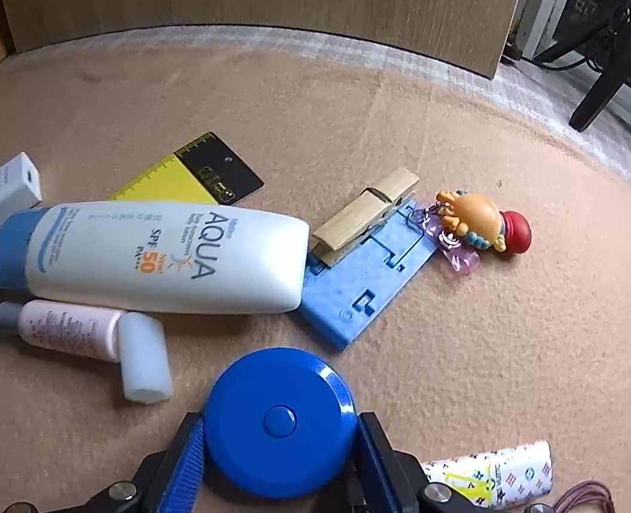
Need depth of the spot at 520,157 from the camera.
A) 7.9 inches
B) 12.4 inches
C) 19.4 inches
A)
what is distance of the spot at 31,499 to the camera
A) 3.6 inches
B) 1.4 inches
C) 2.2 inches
A)
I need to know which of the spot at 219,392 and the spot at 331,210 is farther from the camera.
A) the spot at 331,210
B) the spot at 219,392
A)
